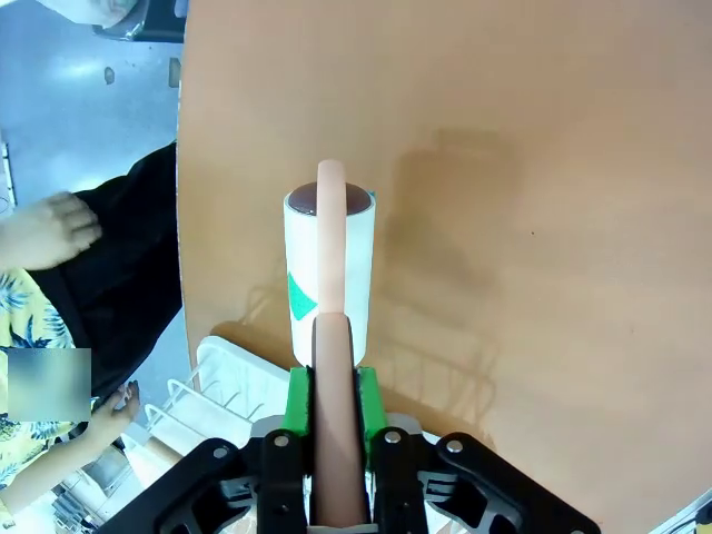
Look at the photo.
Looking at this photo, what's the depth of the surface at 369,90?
The depth is 8.5 in.

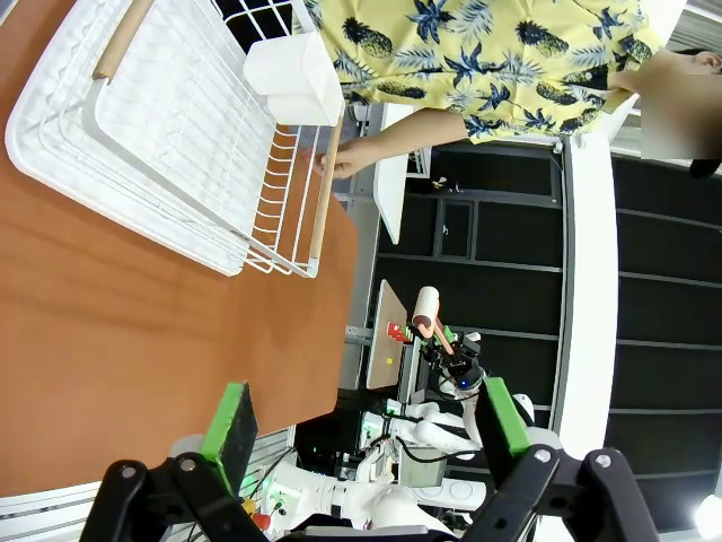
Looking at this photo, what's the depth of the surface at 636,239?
The depth is 135.4 in.

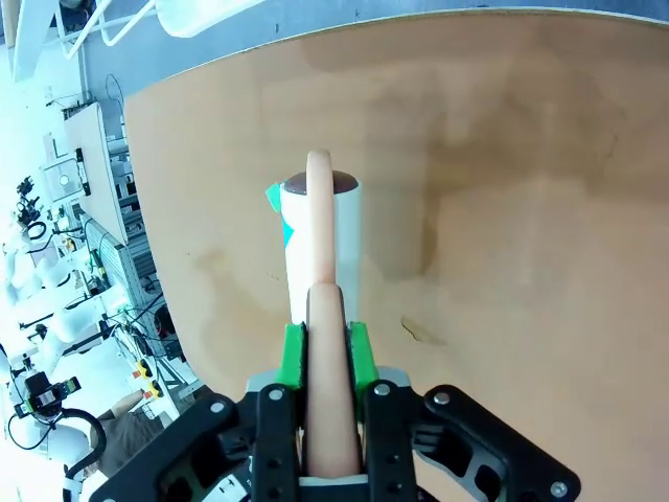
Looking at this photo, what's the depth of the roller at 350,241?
The depth is 7.4 in.

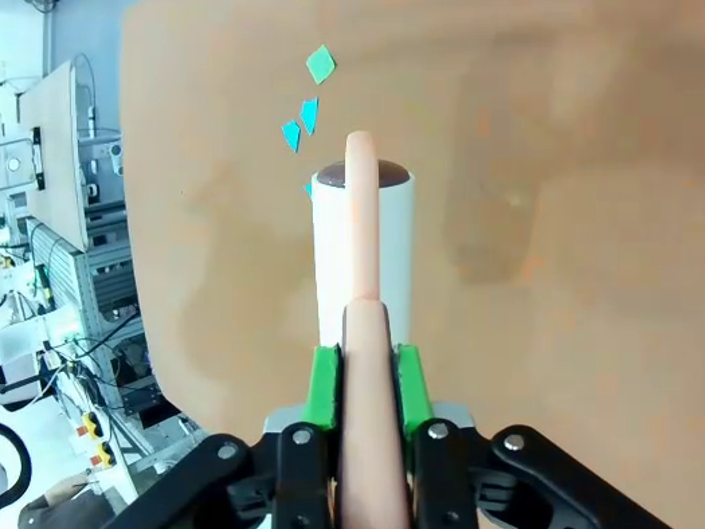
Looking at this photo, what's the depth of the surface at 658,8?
The depth is 7.0 in.

